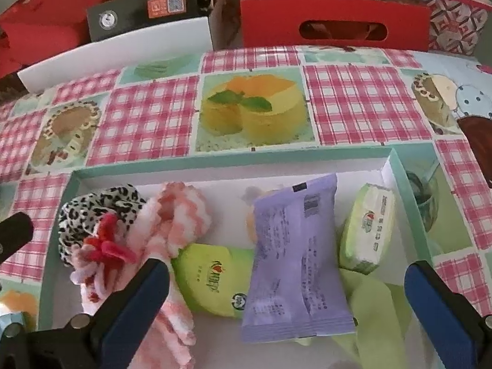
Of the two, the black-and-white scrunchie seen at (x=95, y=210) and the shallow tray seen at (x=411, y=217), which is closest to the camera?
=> It's the black-and-white scrunchie.
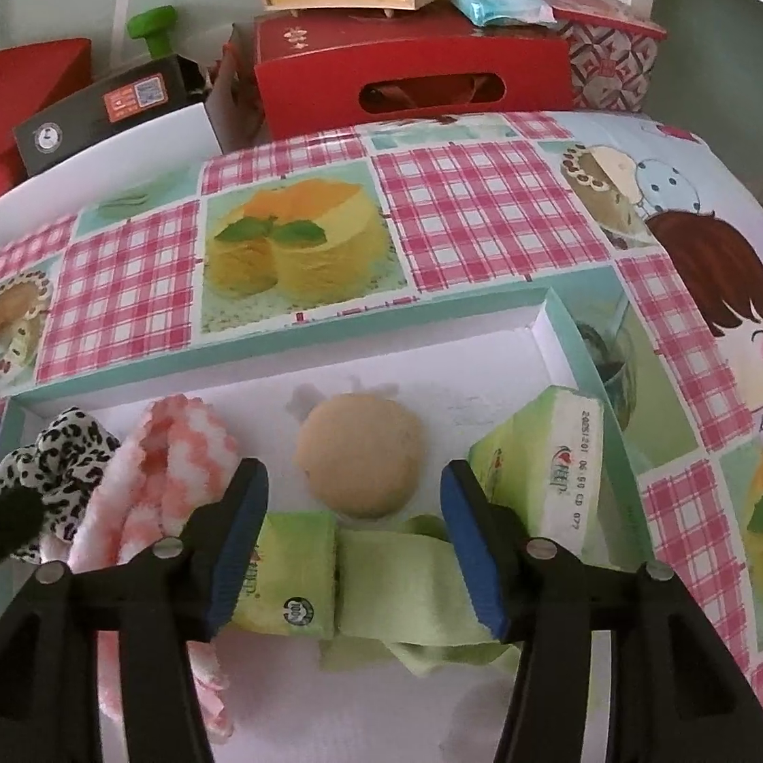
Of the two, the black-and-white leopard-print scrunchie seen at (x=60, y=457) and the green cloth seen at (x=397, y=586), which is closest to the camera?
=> It's the green cloth.
